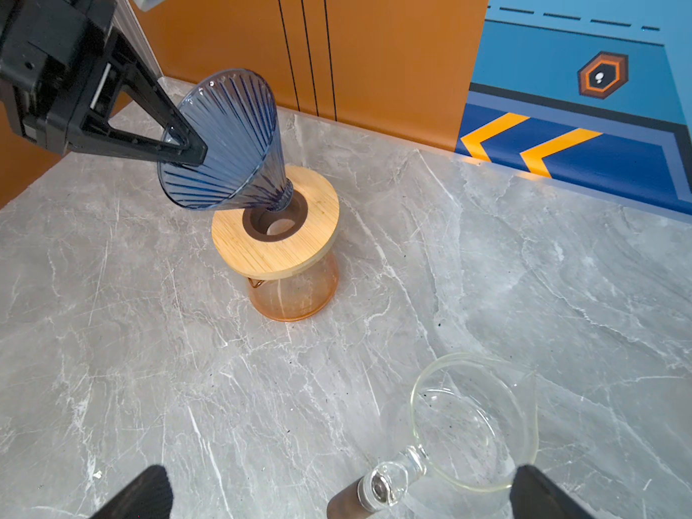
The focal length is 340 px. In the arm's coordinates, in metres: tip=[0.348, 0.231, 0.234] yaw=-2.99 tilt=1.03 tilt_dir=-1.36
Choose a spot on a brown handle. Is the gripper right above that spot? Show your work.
Brown handle: at (345, 509)
Spot straight below the gripper: (360, 499)
Error right in the image ≈ -0.011 m
Error up in the image ≈ -0.004 m
Image right, in the arm's axes = (cos(yaw), sin(yaw)) = (cos(-2.99), sin(-2.99)) = (-0.989, -0.151)
Image up, in the arm's axes = (-sin(yaw), cos(yaw)) = (0.151, -0.989)
Move = error right * image right + error up * image up = -0.011 * (-0.989, -0.151) + (-0.004) * (0.151, -0.989) = (0.010, 0.006) m
Goal = tip + move = (0.348, 0.231) + (0.010, 0.006) = (0.358, 0.237) m
Length of the move = sqrt(0.010^2 + 0.006^2) = 0.012 m
Lined up (within 0.02 m)? 0.012 < 0.02, so yes
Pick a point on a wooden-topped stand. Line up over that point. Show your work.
Wooden-topped stand: at (275, 246)
Spot straight below the gripper: (360, 499)
Error right in the image ≈ -0.069 m
Error up in the image ≈ 0.178 m
Image right, in the arm's axes = (cos(yaw), sin(yaw)) = (cos(-2.99), sin(-2.99)) = (-0.989, -0.151)
Image up, in the arm's axes = (-sin(yaw), cos(yaw)) = (0.151, -0.989)
Move = error right * image right + error up * image up = -0.069 * (-0.989, -0.151) + 0.178 * (0.151, -0.989) = (0.095, -0.166) m
Goal = tip + move = (0.348, 0.231) + (0.095, -0.166) = (0.443, 0.065) m
Length of the move = sqrt(0.095^2 + (-0.166)^2) = 0.191 m
Lined up to begin with (within 0.02 m)? 0.191 >= 0.02, so no
